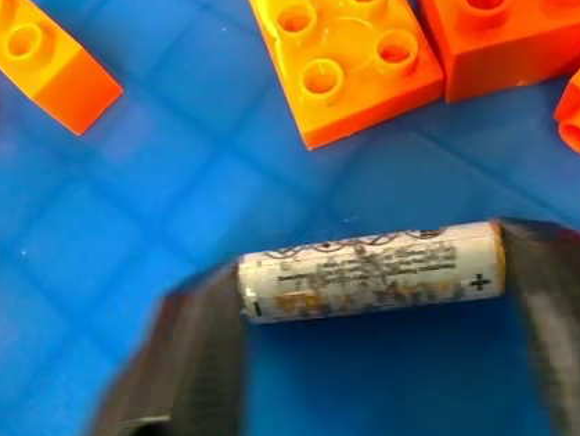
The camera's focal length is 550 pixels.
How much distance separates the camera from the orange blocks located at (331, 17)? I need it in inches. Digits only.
4.3
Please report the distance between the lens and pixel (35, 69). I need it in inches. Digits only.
4.7
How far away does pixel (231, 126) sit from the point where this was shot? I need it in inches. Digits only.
4.9
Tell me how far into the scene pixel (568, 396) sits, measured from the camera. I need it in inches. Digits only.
2.8
